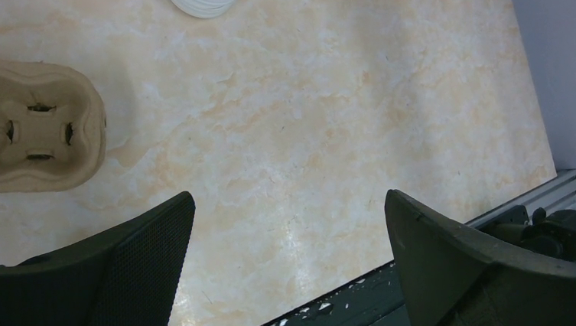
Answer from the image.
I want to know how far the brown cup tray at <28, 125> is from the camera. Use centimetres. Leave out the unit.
29.8
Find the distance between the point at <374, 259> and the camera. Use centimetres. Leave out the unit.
48.6
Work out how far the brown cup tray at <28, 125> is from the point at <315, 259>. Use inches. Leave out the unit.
13.9
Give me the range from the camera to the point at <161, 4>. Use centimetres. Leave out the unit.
39.1
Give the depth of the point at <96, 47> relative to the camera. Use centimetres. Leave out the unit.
35.9
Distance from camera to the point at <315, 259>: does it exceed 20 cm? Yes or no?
Yes.
